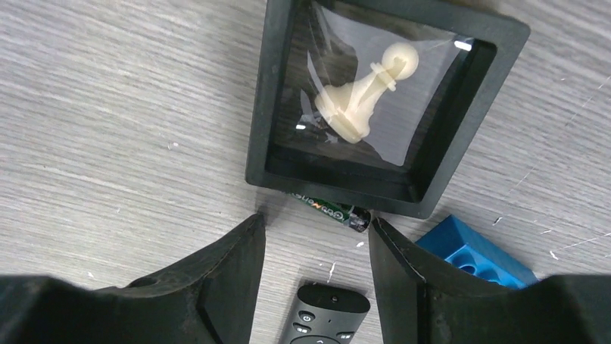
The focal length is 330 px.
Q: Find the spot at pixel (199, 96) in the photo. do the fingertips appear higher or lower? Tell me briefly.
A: In the photo, the fingertips appear lower than the spot at pixel (199, 96).
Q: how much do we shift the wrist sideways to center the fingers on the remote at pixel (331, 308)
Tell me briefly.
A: About 7 mm right, I think.
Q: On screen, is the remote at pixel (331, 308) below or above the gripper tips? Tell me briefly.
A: In the 2D image, the remote at pixel (331, 308) is below the gripper tips.
